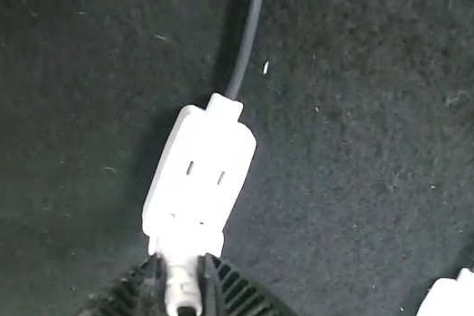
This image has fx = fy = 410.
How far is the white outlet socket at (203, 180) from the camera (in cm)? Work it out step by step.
Real size ≈ 3.1 cm
Endpoints: (159, 164), (238, 193)
Apparent size = sqrt((238 - 159)^2 + (193 - 164)^2) = 84 px
Depth = focal length * real size / apparent size = 410 * 3.1 / 84 = 15.1 cm
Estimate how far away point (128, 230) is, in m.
0.173
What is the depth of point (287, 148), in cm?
16.5
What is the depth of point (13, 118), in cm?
14.8
